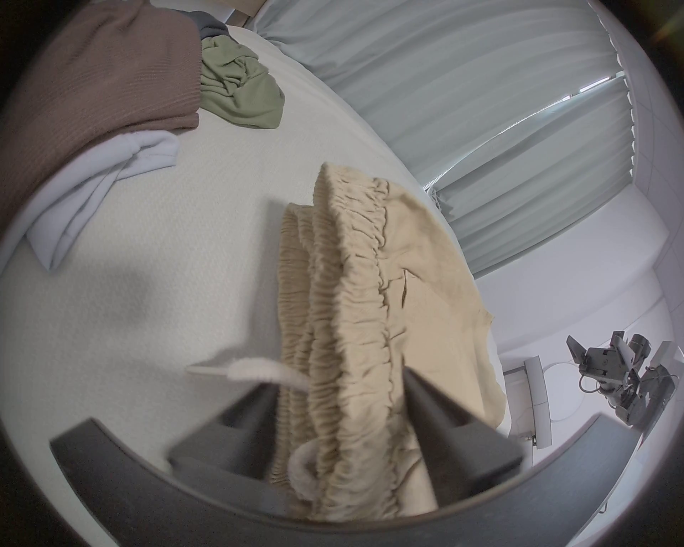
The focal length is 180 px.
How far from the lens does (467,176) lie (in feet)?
3.430

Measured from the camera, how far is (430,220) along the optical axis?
0.401 feet

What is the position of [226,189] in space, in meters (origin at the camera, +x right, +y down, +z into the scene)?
(-0.063, -0.045, 0.085)

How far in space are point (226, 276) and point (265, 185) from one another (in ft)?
0.227

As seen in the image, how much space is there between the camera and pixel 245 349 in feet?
0.208

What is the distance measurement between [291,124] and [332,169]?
15.9 cm

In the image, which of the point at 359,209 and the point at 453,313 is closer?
the point at 359,209

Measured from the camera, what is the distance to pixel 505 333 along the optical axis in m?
1.451

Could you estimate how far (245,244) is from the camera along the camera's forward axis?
82mm

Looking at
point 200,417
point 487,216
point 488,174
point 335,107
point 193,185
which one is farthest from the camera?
point 487,216

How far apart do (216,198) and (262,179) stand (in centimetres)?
3.8

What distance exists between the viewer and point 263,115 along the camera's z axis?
0.385 ft

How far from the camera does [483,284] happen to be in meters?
1.730

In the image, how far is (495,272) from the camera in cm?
165.4

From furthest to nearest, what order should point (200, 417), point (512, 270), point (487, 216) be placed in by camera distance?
point (512, 270)
point (487, 216)
point (200, 417)

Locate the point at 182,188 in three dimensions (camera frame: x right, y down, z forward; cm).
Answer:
(-7.7, -4.1, 6.7)

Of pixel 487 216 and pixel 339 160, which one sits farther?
pixel 487 216

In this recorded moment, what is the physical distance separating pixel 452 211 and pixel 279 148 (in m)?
1.524

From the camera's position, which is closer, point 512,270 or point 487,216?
point 487,216

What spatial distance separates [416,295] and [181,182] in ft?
0.549

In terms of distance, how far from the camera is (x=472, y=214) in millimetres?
1273

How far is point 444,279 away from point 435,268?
26 millimetres

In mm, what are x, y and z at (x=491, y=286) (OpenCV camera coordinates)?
(1618, 141, 1664)
